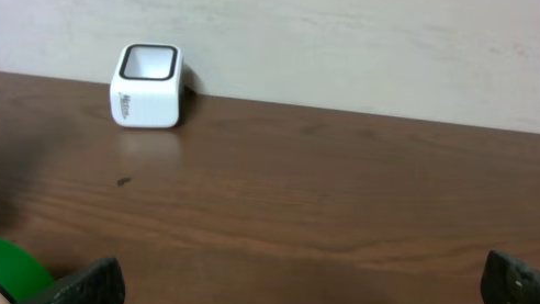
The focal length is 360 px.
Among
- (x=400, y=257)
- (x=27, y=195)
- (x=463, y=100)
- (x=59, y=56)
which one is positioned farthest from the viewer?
(x=59, y=56)

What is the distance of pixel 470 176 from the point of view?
0.446 metres

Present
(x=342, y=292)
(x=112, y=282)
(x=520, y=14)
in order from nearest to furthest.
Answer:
1. (x=112, y=282)
2. (x=342, y=292)
3. (x=520, y=14)

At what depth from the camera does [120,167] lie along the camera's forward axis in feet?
1.383

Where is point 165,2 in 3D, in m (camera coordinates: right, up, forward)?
(-0.155, 0.223, 0.544)

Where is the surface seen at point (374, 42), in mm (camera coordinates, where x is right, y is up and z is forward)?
(158, 165, 524)

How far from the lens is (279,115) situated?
0.565m

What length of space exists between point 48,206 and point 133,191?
7.6 cm

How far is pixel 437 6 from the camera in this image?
0.486m

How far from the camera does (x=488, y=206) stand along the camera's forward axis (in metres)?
0.393

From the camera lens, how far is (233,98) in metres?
0.607

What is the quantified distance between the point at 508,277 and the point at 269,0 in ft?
1.671

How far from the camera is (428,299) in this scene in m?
0.284

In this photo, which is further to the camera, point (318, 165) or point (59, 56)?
point (59, 56)

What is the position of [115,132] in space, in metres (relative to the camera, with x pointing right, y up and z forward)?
(-0.204, 0.026, 0.490)

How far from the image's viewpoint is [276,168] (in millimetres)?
436

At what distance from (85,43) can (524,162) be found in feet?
2.294

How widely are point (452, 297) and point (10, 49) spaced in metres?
0.733

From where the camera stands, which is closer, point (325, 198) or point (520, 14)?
point (325, 198)

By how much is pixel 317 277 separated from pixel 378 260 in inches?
2.42

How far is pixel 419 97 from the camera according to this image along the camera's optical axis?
1.825 ft

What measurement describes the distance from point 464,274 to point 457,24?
362 mm

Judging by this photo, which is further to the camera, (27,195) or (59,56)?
(59,56)
